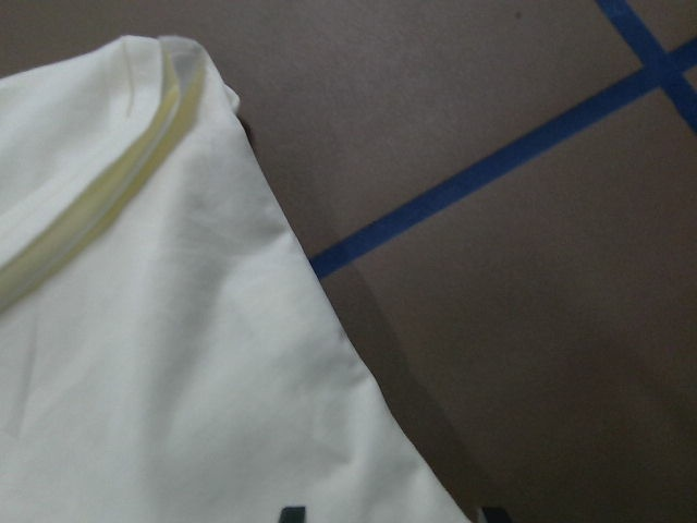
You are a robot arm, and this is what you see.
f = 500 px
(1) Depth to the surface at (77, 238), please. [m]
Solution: 0.216 metres
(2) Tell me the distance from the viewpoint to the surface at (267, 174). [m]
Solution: 0.218 metres
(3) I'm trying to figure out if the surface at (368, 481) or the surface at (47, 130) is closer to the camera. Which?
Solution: the surface at (368, 481)
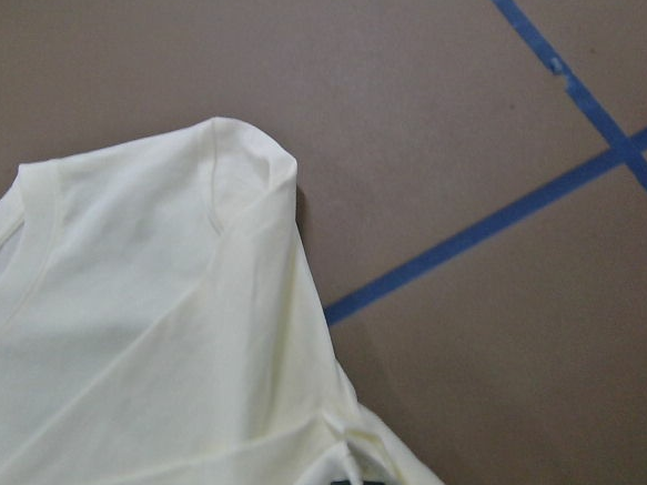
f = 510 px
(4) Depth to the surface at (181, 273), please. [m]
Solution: 0.286 metres
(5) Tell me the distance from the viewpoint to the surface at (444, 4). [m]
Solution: 0.312 metres
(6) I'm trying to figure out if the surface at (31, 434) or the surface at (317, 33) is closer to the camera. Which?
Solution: the surface at (31, 434)
